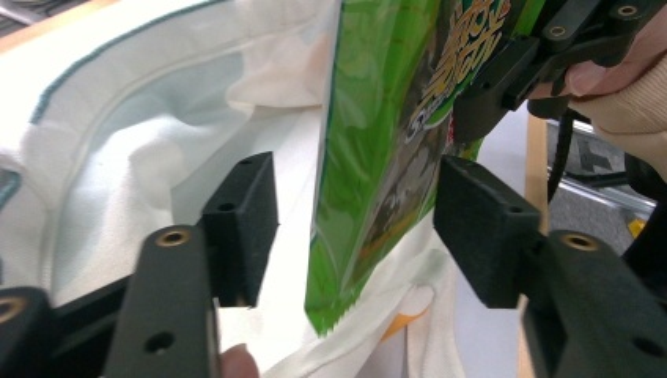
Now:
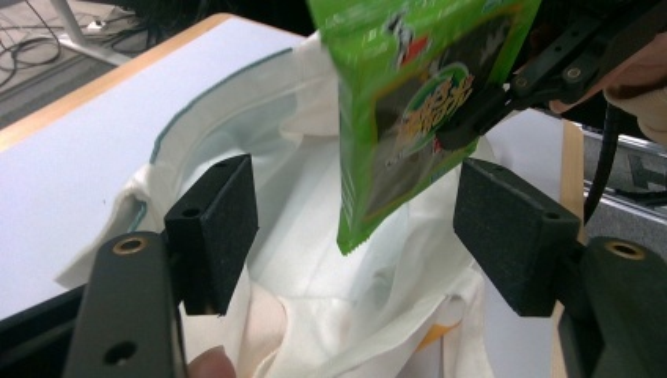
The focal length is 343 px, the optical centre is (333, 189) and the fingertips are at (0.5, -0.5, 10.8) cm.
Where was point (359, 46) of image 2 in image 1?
out of view
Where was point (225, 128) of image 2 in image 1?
[152, 89]
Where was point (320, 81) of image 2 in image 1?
[271, 39]
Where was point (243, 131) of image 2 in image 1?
[176, 95]
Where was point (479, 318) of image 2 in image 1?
[448, 308]
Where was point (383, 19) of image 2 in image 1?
out of view
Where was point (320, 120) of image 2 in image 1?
[273, 88]
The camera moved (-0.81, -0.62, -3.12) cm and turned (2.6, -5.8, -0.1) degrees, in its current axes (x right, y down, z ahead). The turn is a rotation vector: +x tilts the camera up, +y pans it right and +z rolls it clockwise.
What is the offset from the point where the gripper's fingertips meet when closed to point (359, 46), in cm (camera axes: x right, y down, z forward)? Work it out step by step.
In image 1: out of view, so can't triangulate
Depth by eye ≈ 11.1 cm
Right of the camera = (x − centre x) × depth ÷ focal length = (359 − 333) × 11.1 ÷ 343 = 0.8 cm
Down from the camera = (y − centre y) × depth ÷ focal length = (46 − 189) × 11.1 ÷ 343 = -4.6 cm
From the fingertips = (right, down, depth) − fingertips = (0.8, -4.6, 11.1) − (0.5, -0.5, 10.8) = (0.3, -4.1, 0.3) cm
Would closing now pinch that exact spot? no
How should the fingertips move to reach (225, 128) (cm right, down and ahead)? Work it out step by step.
In image 1: (152, 89)
Lens distortion: small
With the camera's turn undone = (152, 89) rotated by (-2.6, 5.8, 0.1) degrees = (196, 110)
Disparity in x = 196 − 225 = -29 px
Pixels from centre = 196 − 333 = -137 px
Depth = (focal length × move right − pixels from centre × move ahead) ÷ disparity = (343 × (-0.81) − (-137) × (-3.12)) ÷ (-29) = (-277.83 − 427.44) ÷ (-29) = -705.27 ÷ (-29) = 24.3 cm
Right of the camera = (x − centre x) × depth ÷ focal length = (225 − 333) × 24.3 ÷ 343 = -7.7 cm
Down from the camera = (y − centre y) × depth ÷ focal length = (128 − 189) × 24.3 ÷ 343 = -4.3 cm
From the fingertips = (right, down, depth) − fingertips = (-7.7, -4.3, 24.3) − (0.5, -0.5, 10.8) = (-8.2, -3.8, 13.5) cm
Would closing now pinch that exact spot? no
